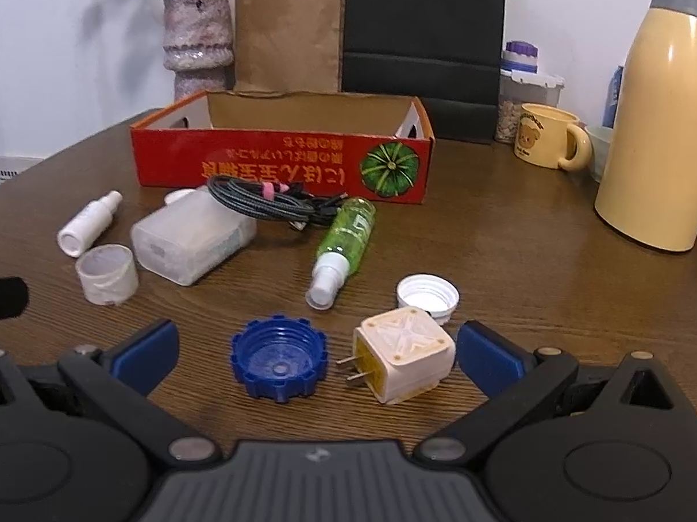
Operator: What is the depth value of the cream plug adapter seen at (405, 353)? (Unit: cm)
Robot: 20.4 cm
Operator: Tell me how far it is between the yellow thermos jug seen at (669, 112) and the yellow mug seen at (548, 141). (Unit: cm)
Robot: 23.9 cm
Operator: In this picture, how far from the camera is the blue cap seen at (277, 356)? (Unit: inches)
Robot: 9.1 in
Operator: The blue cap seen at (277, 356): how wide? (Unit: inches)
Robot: 2.1 in
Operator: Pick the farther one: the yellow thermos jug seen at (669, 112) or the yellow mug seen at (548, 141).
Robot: The yellow mug
